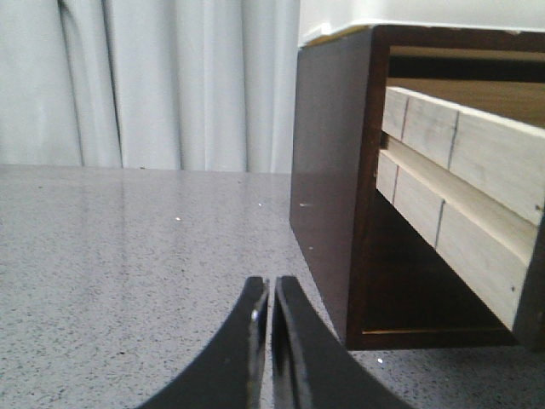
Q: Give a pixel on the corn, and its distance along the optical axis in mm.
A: corn not found
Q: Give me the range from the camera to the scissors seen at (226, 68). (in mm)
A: no scissors visible
